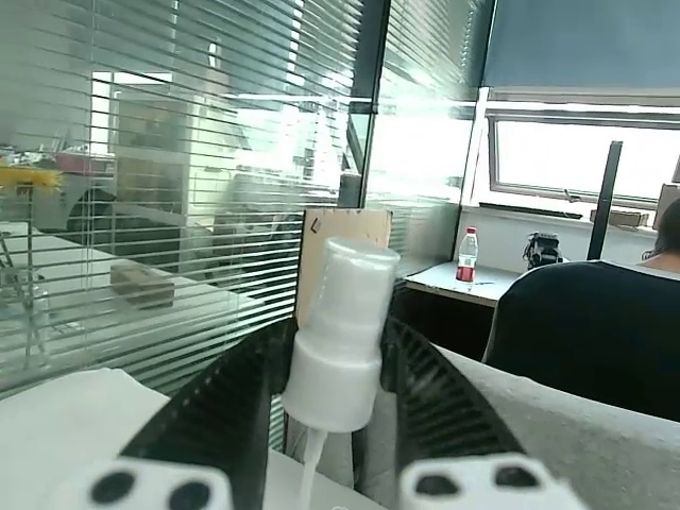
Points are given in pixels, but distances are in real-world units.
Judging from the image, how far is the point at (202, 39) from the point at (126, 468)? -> It comes to 964 mm.
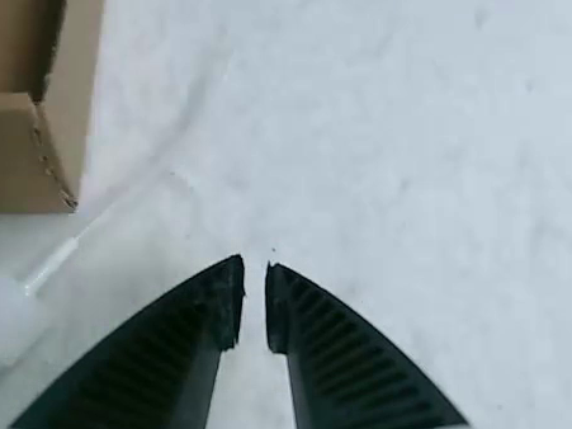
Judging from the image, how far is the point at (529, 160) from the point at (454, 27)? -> It comes to 67 mm.
